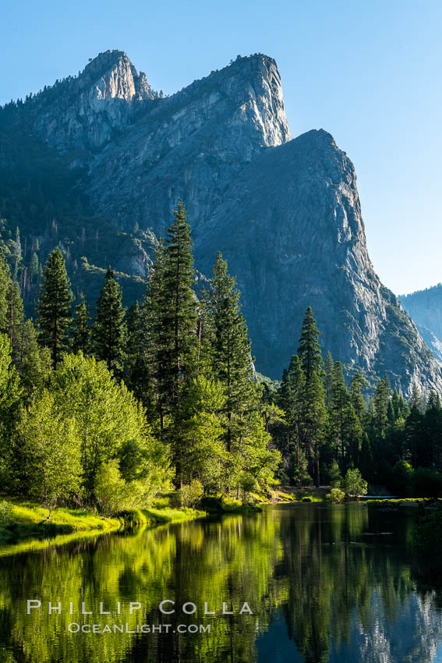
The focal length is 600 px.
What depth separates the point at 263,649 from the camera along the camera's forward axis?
1327 centimetres

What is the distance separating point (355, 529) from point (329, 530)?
2246 mm

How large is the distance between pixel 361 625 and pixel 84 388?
33003 millimetres

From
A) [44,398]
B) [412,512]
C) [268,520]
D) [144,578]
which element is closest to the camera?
[144,578]

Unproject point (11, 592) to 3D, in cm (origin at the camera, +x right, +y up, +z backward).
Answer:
(-626, -778, -1781)

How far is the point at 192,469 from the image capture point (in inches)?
2147

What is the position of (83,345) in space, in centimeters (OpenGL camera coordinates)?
(-1820, -191, -7919)

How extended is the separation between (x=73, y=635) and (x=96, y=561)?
1017cm

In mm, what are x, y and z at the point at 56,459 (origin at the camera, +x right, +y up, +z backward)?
(-9809, -7601, -35594)

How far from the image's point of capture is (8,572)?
21.4m

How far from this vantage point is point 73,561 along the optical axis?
77.4 ft

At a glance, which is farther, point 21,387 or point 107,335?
point 107,335

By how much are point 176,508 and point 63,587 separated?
32741mm

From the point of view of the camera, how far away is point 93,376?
4597 centimetres

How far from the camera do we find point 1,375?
4256 cm

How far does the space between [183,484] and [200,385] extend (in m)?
10.5

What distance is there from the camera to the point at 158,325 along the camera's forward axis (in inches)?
2384

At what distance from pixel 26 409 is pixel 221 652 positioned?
32229mm

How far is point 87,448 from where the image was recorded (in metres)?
40.7

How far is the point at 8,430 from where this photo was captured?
130ft

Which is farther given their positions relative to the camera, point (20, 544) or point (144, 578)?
point (20, 544)

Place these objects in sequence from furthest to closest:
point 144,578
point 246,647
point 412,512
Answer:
point 412,512, point 144,578, point 246,647

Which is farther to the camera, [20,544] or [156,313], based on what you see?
[156,313]
